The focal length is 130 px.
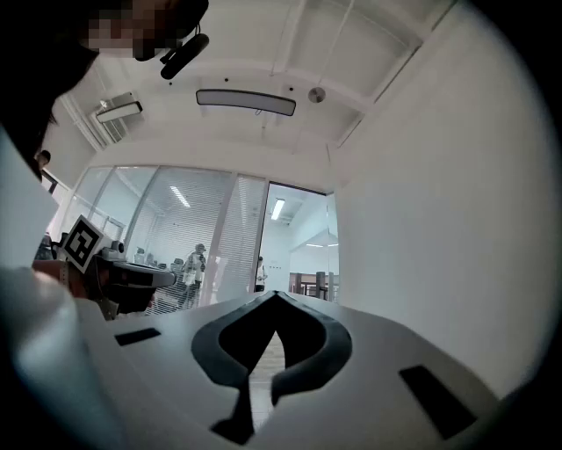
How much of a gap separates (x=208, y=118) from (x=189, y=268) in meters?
2.704

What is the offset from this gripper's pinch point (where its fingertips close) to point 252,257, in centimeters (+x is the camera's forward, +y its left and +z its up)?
(127.0, 28.3, -29.9)

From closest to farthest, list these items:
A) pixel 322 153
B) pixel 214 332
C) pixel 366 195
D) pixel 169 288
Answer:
1. pixel 214 332
2. pixel 169 288
3. pixel 366 195
4. pixel 322 153

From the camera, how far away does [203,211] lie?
4.630 ft

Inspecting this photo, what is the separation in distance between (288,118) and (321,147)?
84.8 centimetres

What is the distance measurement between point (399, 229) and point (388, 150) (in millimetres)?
986

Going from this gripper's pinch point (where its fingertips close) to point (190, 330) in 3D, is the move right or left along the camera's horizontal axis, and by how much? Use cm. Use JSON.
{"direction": "left", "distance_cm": 3.8}

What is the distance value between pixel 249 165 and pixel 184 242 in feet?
4.269

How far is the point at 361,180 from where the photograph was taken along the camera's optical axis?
167.1cm

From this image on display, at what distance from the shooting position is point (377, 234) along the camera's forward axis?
4.224 feet

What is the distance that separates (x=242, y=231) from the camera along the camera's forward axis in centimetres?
144.9

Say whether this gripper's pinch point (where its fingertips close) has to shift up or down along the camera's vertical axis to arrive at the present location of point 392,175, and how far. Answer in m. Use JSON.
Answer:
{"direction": "up", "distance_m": 0.613}

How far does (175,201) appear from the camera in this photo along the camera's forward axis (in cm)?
136.1

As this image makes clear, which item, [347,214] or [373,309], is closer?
[373,309]

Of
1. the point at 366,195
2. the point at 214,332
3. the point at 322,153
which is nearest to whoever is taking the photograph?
the point at 214,332

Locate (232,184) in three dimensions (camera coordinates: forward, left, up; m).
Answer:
(1.617, 0.613, 0.532)

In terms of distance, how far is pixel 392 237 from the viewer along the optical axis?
109.4 centimetres

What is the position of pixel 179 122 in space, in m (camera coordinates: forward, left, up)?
(1.803, 1.937, 1.989)

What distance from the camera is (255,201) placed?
1612mm

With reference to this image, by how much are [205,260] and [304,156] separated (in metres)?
2.141

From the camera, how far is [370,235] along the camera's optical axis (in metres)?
1.380

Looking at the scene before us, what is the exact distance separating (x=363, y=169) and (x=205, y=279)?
96.33 inches

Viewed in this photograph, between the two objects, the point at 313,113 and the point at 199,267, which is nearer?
the point at 199,267

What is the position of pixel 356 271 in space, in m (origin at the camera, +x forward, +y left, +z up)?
(1.468, -0.957, -0.576)

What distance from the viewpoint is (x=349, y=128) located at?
201.1cm

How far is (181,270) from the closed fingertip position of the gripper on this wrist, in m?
1.510

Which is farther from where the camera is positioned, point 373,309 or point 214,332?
point 373,309
